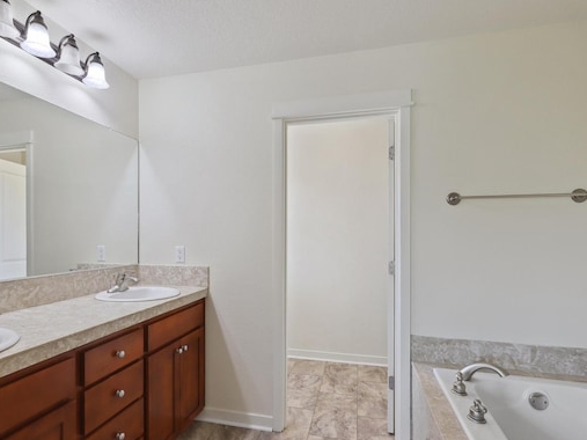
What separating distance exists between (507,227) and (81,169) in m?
2.49

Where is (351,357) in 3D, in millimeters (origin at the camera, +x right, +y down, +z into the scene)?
(543, 1320, 2989)

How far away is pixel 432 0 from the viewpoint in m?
1.54

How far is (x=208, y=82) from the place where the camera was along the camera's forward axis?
6.94 feet

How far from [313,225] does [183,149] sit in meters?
1.47

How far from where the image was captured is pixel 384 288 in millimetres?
2941

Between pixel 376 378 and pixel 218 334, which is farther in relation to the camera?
pixel 376 378

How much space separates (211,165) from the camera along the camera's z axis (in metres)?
2.09

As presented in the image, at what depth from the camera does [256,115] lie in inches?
80.4

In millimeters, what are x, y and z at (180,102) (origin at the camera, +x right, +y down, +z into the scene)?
(-805, -823, 2155)

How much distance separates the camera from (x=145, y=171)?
218 centimetres

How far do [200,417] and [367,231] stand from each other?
204 cm

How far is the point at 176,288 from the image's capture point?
79.3 inches

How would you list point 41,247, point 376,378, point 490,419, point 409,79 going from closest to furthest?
point 490,419
point 41,247
point 409,79
point 376,378

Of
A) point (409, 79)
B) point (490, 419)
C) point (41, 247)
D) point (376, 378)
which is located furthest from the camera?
point (376, 378)

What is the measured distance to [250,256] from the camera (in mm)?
2021

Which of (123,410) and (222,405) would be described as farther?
(222,405)

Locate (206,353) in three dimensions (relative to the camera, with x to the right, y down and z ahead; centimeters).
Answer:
(-59, 91, 204)

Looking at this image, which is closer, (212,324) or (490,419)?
(490,419)

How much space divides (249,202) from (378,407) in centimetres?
172

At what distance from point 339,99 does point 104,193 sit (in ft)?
5.37

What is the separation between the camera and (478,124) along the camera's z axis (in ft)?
5.90

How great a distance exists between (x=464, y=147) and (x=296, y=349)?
2.33 meters
